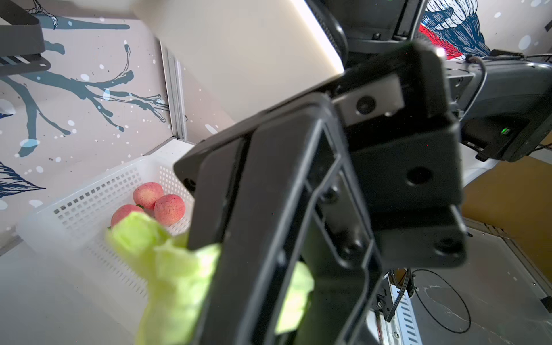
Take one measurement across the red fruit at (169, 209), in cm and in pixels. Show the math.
True span: about 6.5 cm
Endpoints: (161, 197), (177, 221)
Span in pixels = sqrt((177 - 161)^2 + (221 - 197)^2) = 29 px
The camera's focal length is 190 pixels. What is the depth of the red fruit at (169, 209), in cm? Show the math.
Distance = focal length * true span / span in pixels = 190 * 6.5 / 29 = 42.6 cm
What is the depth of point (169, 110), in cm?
78.8
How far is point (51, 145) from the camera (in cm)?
45.8
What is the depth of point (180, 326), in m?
0.038
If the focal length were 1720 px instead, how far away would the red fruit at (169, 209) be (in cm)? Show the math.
Distance = focal length * true span / span in pixels = 1720 * 6.5 / 29 = 385.5 cm
